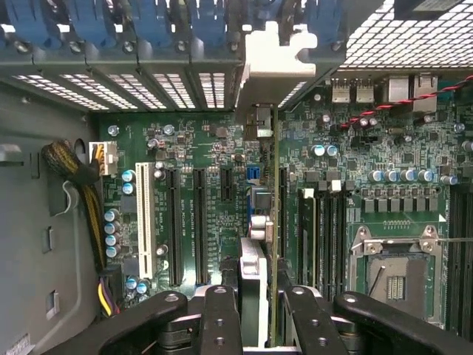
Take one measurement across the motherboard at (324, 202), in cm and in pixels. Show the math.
Real span: about 27.6 cm
Edge pixels: (103, 188), (450, 210)
Span in pixels = sqrt((450 - 103)^2 + (210 - 188)^2) = 348 px
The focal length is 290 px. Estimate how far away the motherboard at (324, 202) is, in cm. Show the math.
Distance from the camera = focal length * real span / span in pixels = 290 * 27.6 / 348 = 23.0 cm
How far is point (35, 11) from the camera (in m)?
0.097
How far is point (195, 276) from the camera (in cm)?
22.6
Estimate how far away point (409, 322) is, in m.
0.088
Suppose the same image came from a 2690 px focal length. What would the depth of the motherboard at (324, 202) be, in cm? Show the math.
Distance from the camera = focal length * real span / span in pixels = 2690 * 27.6 / 348 = 213.3 cm
